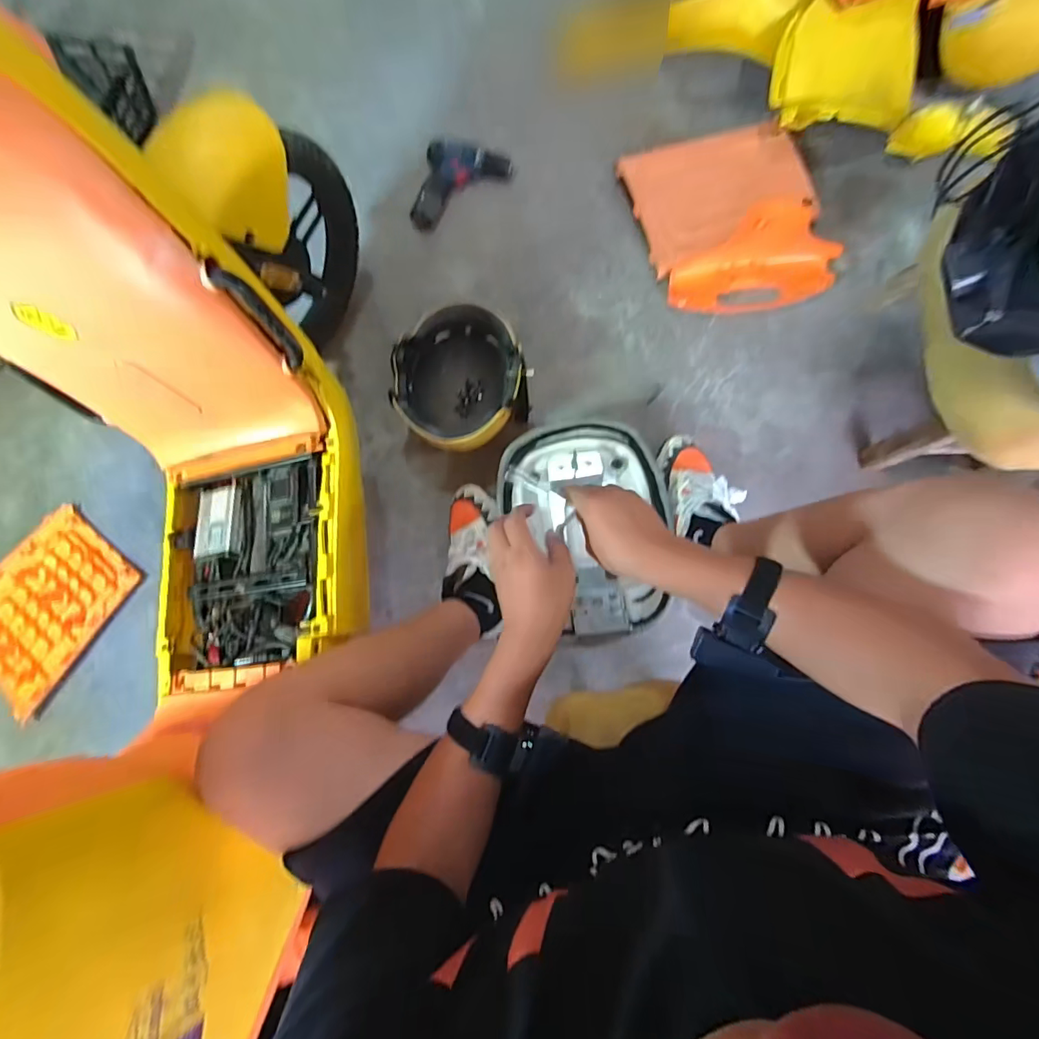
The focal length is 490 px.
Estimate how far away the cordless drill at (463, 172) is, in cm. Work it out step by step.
Opposite edges: (411, 222), (509, 157)
Real size ≈ 24.4 cm
Apparent size = sqrt((509 - 411)^2 + (222 - 157)^2) = 118 px
Depth = focal length * real size / apparent size = 490 * 24.4 / 118 = 101.3 cm
